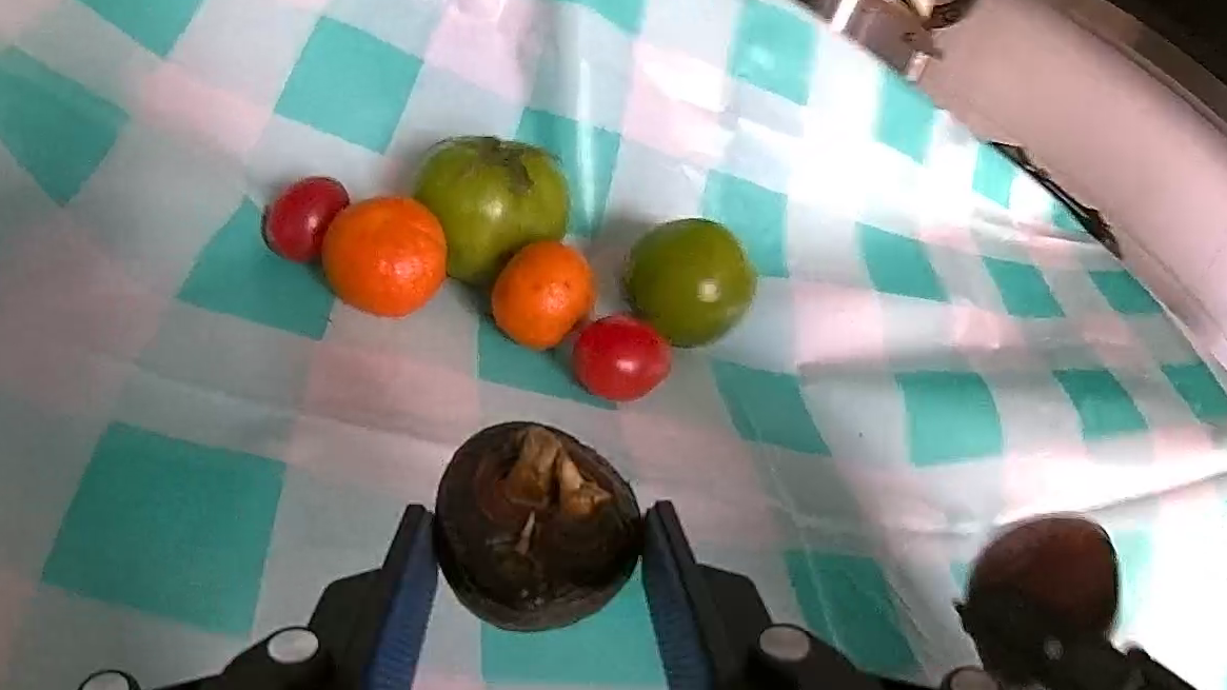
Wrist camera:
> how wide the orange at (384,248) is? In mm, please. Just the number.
44
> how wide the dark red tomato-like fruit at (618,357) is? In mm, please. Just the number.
34
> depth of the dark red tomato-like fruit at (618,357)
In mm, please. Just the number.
237
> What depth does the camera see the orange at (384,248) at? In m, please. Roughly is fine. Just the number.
0.22
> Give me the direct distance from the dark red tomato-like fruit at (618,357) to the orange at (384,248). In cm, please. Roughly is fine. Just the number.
9
